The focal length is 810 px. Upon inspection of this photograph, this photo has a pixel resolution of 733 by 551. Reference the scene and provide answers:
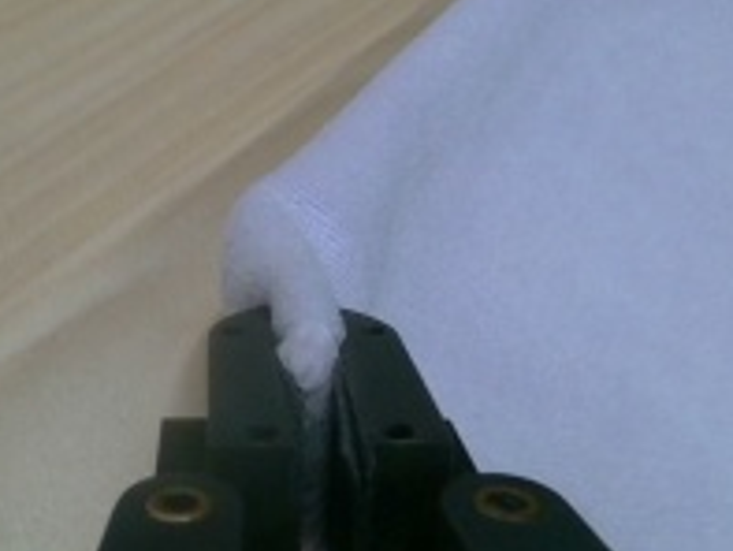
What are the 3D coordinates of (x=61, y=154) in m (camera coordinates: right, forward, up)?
(-0.059, 0.149, 0.024)

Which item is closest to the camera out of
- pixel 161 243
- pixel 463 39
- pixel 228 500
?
pixel 228 500

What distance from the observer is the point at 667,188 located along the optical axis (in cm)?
19.3

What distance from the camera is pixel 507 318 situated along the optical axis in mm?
152

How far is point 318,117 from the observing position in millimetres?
180

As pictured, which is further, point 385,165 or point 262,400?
point 385,165

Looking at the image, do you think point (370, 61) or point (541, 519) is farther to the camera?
point (370, 61)

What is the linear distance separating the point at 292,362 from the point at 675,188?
127 mm

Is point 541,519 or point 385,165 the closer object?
point 541,519

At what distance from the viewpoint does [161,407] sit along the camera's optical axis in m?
0.130

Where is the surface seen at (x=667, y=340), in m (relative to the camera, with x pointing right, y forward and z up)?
(0.057, 0.168, -0.013)

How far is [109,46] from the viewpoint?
16.9cm

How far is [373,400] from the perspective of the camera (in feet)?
0.277

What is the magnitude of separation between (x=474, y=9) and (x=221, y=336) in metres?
0.120

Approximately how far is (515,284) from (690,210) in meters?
0.056

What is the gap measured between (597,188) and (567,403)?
5.9 centimetres

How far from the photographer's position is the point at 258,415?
8.2 centimetres

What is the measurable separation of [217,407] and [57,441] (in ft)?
0.169

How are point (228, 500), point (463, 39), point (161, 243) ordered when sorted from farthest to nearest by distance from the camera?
point (463, 39)
point (161, 243)
point (228, 500)

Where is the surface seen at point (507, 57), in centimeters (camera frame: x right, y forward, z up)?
(3.0, 19.0, 4.8)

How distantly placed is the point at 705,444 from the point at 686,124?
0.086m

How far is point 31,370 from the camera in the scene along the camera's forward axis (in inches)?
4.91

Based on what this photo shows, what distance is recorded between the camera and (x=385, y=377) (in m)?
0.089
